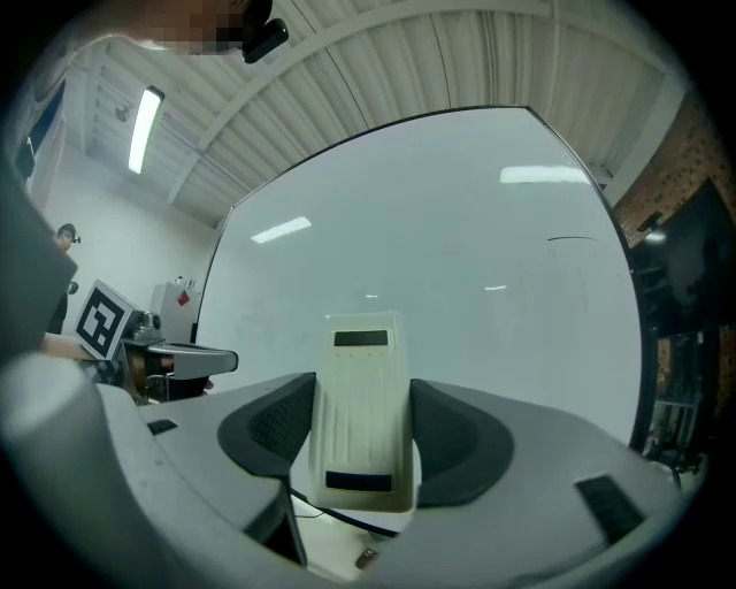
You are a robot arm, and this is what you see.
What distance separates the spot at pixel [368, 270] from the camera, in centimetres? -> 26.8 cm
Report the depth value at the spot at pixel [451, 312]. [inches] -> 8.0 in
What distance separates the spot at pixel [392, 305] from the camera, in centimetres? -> 23.8 cm
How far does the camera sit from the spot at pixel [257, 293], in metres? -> 0.373 m
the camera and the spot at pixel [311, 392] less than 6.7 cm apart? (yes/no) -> no
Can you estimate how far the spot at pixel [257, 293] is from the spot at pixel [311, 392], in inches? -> 14.8 in
